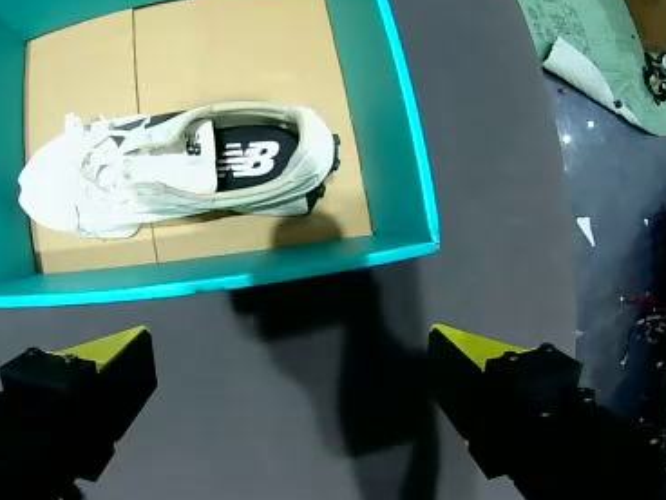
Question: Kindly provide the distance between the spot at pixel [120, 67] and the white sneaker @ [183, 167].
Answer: 174mm

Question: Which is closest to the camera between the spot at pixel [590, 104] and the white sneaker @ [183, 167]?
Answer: the white sneaker @ [183, 167]

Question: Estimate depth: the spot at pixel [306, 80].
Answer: 354mm

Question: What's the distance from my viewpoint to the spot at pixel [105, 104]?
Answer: 318mm

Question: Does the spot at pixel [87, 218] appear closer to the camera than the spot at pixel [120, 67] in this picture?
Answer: yes

